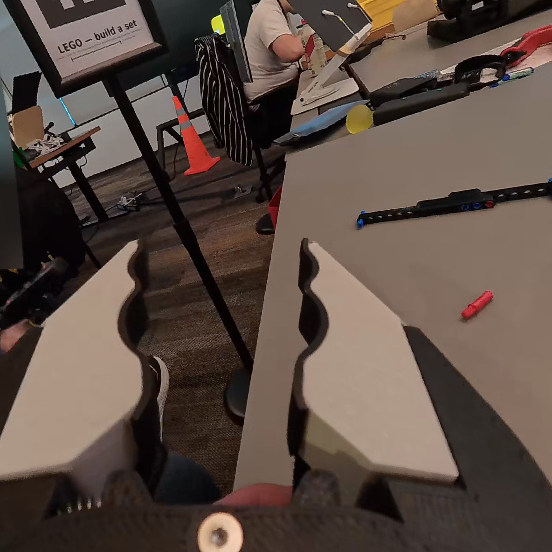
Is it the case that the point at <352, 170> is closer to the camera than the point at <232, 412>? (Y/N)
Y.
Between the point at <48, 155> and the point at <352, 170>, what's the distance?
~252.1 centimeters.
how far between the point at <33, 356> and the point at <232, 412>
~107.1 centimeters.
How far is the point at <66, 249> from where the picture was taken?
~144.8 centimeters.
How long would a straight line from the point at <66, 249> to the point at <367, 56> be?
~133.1 centimeters.
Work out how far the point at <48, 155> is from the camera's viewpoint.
~230.3 centimeters.
